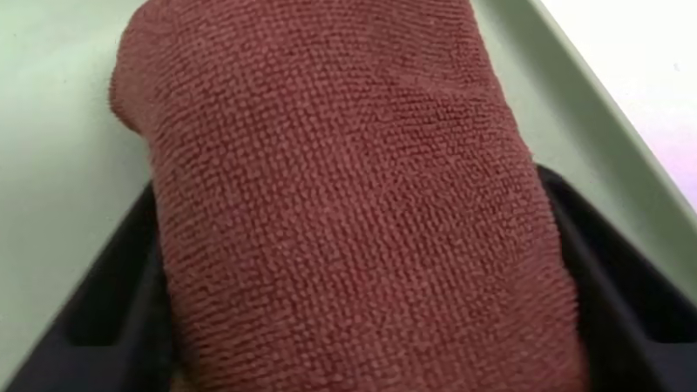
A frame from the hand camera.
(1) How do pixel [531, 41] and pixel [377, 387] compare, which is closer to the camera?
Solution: pixel [377, 387]
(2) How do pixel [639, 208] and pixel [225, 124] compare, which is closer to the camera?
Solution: pixel [225, 124]
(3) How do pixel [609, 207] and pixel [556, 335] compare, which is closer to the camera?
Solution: pixel [556, 335]
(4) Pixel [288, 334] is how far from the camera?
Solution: 7.5 cm
